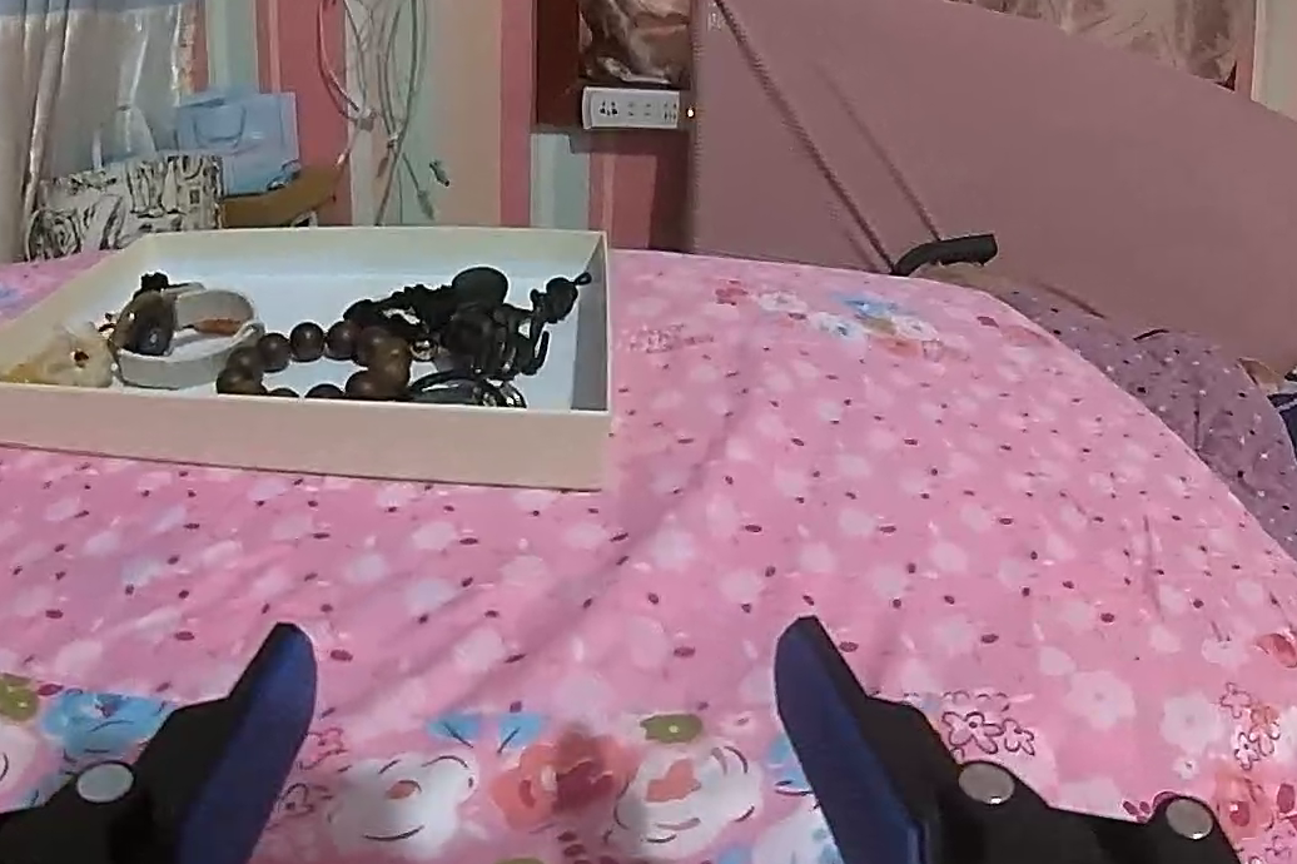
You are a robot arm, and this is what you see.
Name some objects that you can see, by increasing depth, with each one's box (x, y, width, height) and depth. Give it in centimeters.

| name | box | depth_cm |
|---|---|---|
| brown bead bracelet | [217, 319, 207, 82] | 34.5 |
| white bracelet | [113, 283, 149, 106] | 35.1 |
| black patterned bag | [28, 152, 195, 107] | 74.3 |
| white power strip | [581, 86, 108, 44] | 104.5 |

